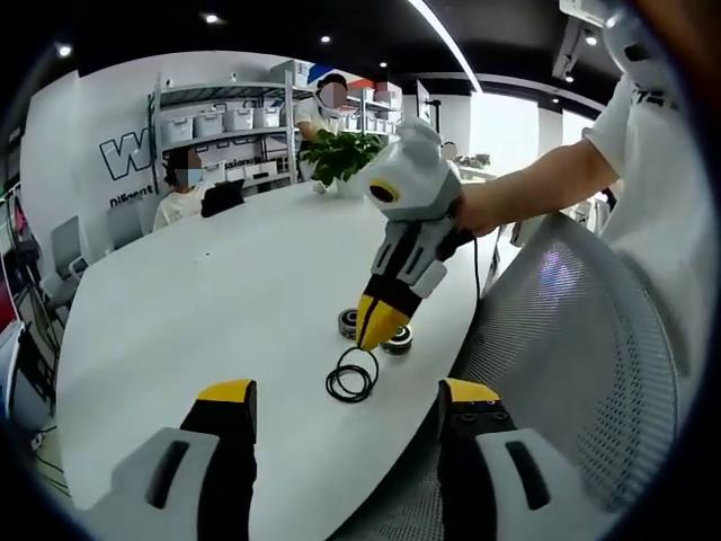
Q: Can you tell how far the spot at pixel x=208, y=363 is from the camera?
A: approx. 249 mm
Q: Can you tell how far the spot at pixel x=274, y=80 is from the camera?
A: approx. 2099 mm
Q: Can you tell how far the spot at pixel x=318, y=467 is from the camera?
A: approx. 156 mm
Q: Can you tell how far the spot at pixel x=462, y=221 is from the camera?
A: approx. 213 mm
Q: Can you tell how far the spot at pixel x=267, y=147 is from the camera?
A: approx. 2607 mm
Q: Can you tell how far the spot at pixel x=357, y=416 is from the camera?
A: approx. 205 mm
